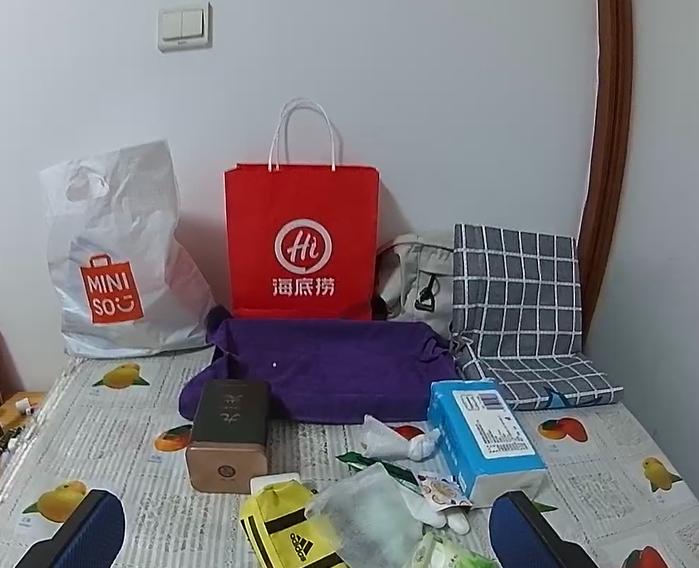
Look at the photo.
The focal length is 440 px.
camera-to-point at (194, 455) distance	37.5 cm.
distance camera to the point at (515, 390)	57.2 cm.
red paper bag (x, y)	(302, 245)
